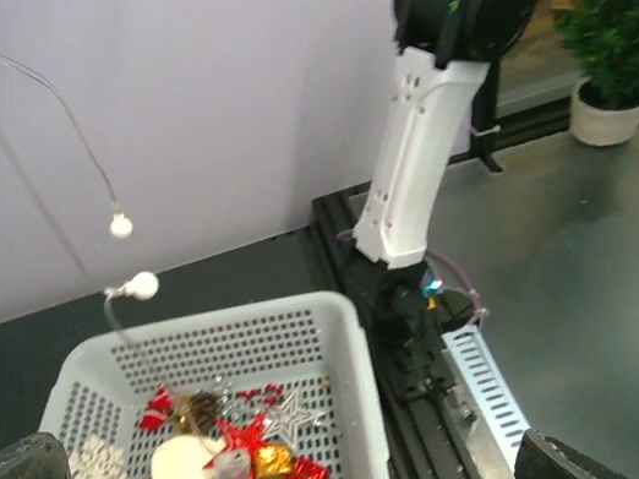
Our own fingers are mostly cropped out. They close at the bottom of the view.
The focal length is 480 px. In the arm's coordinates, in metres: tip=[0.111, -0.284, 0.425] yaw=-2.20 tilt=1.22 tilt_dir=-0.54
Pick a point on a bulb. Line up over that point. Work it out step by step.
Bulb: pixel (145, 286)
Going straight down, the gripper lands: below the picture
Offset right in the picture ≈ -0.114 m
Offset up in the picture ≈ 0.157 m
Picture right, in the arm's axes = (cos(yaw), sin(yaw)) = (cos(-2.20), sin(-2.20)) = (-0.589, -0.808)
Picture up, in the arm's axes = (-sin(yaw), cos(yaw)) = (0.808, -0.589)
Move = offset right × picture right + offset up × picture up = -0.114 × (-0.589, -0.808) + 0.157 × (0.808, -0.589) = (0.194, 0.000) m
New position = tip + move = (0.111, -0.284) + (0.194, 0.000) = (0.305, -0.284) m
Length of the move = √(0.194² + 0.000²) = 0.194 m
Lined up already (within 0.02 m)? 0.194 ≥ 0.02, so no
